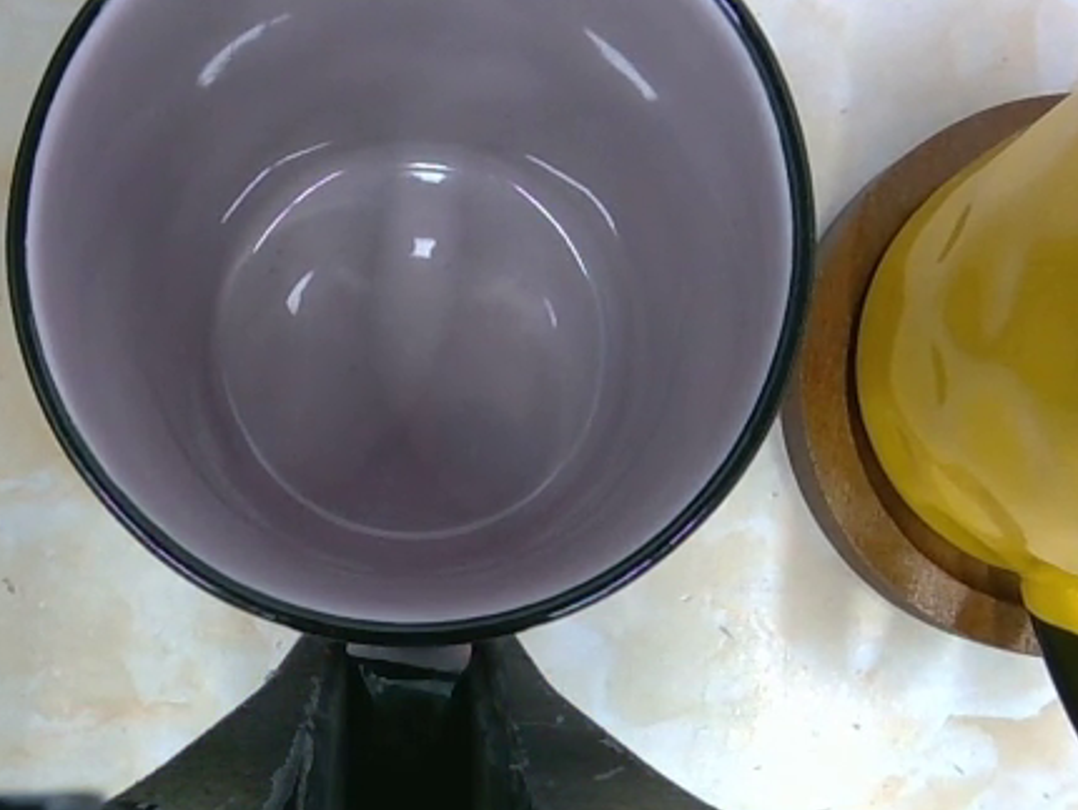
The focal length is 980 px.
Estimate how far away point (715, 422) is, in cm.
11.0
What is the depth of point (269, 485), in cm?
16.4
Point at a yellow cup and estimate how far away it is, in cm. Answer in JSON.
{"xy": [1029, 329], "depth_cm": 12.9}
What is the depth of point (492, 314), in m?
0.17
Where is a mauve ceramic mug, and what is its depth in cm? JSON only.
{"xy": [414, 214], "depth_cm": 16.5}
